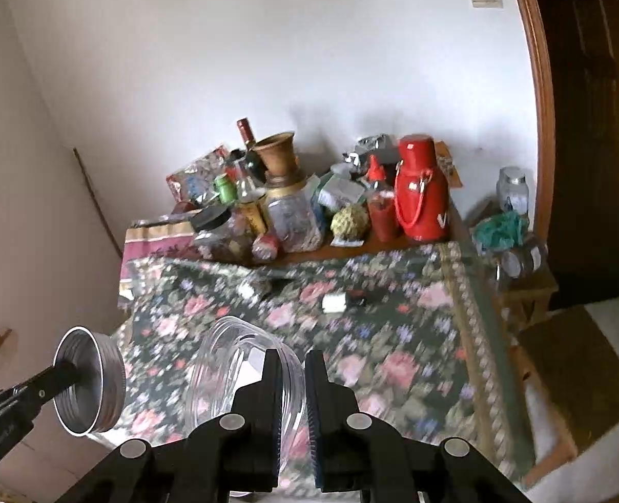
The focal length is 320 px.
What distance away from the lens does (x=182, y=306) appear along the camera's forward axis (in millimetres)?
624

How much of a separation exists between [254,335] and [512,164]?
93.8 cm

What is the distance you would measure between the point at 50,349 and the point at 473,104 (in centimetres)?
145.9

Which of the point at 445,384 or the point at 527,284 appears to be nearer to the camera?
the point at 445,384

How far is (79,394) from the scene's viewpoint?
0.542 feet

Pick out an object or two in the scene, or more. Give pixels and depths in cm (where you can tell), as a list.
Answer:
- floral cloth [390, 353]: 40.5 cm
- clear container [241, 374]

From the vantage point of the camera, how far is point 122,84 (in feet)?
2.520

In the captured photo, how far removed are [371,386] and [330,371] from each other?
2.55 inches

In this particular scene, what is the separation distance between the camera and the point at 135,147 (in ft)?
2.960

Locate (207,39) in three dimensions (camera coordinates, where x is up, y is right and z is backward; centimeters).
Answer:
(58.6, -26.1, -68.5)

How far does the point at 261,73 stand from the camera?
29.17 inches

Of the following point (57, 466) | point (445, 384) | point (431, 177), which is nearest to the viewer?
point (445, 384)

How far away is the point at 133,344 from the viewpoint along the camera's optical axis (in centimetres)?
57.7

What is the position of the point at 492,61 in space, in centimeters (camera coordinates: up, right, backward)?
(50.6, 48.0, -61.2)

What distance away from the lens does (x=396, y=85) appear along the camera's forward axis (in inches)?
28.19

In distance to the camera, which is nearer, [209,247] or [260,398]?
[260,398]

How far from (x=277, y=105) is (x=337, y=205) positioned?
34.0 cm

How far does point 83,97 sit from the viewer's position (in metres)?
0.788
